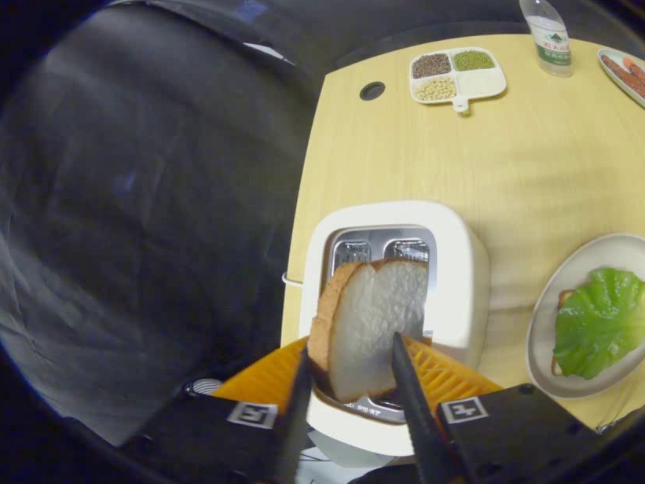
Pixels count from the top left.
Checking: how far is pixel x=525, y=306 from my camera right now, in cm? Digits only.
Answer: 20.9
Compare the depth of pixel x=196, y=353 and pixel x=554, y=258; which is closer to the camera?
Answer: pixel x=554, y=258
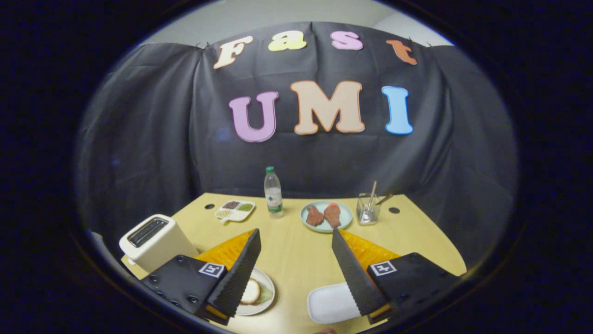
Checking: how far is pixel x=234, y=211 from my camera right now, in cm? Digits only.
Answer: 60.2
